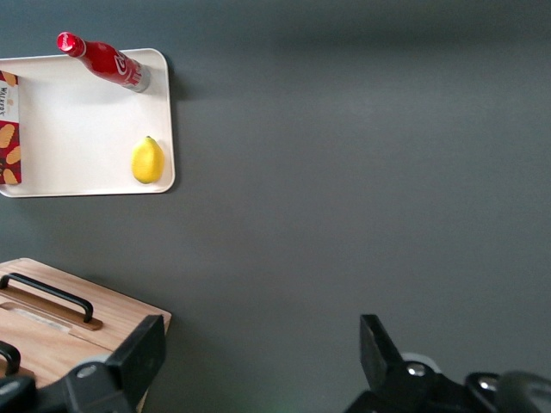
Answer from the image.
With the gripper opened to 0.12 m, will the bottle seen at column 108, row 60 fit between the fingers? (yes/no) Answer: yes
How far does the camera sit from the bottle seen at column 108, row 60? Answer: Its depth is about 50.1 cm.
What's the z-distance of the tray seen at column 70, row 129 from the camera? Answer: Somewhere near 64.8 cm.
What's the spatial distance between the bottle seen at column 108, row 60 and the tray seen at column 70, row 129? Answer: Close to 22.3 cm.
